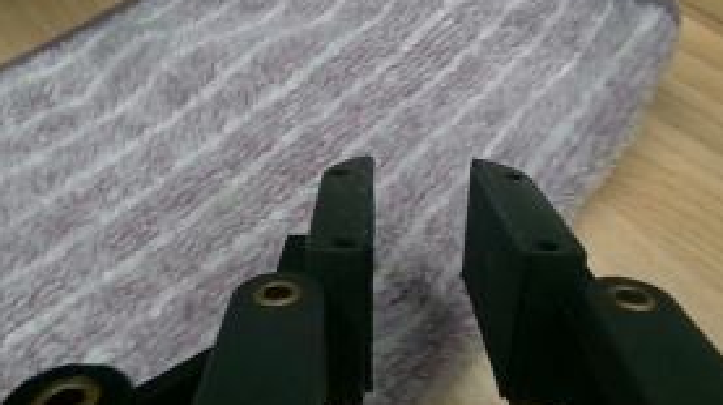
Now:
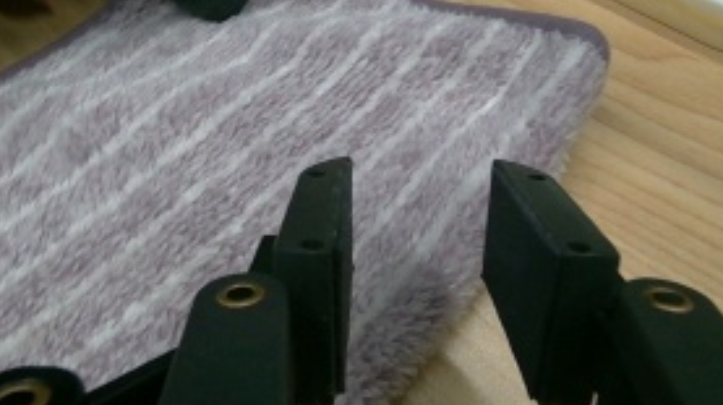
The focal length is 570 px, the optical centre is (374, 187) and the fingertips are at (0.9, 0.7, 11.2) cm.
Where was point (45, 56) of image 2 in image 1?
[137, 2]
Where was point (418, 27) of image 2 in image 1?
out of view
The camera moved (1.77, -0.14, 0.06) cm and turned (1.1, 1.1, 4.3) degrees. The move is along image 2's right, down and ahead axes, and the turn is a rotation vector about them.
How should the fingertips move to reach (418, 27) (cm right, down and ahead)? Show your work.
Match in image 1: out of view, so can't triangulate
Depth by eye ≈ 17.5 cm
Right of the camera = (x − centre x) × depth ÷ focal length = (418 − 374) × 17.5 ÷ 570 = 1.4 cm
Down from the camera = (y − centre y) × depth ÷ focal length = (27 − 187) × 17.5 ÷ 570 = -4.9 cm
From the fingertips = (right, down, depth) − fingertips = (1.4, -4.9, 17.5) − (0.9, 0.7, 11.2) = (0.5, -5.6, 6.3) cm
Is that point where the fingertips would close? no
